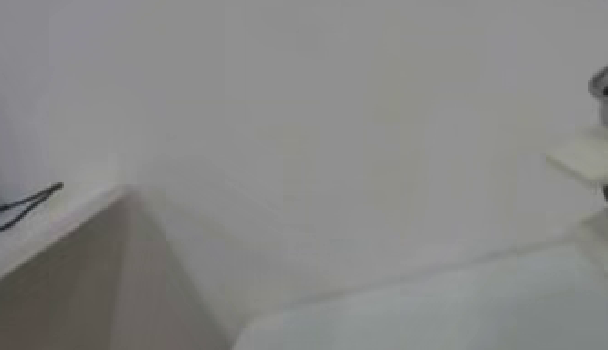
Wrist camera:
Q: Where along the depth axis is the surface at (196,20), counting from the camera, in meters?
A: Roughly 0.688 m.
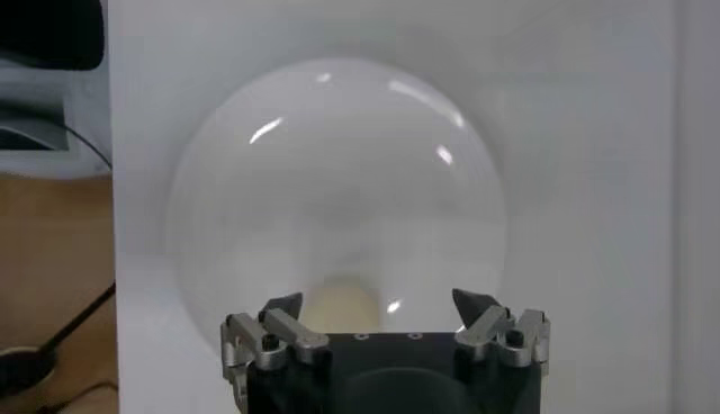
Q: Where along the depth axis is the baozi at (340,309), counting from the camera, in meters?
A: Roughly 0.363 m.
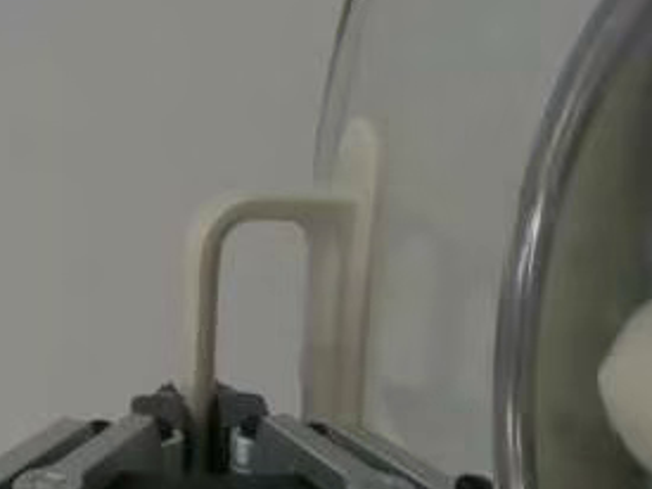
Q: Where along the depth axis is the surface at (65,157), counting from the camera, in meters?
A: Roughly 0.459 m.
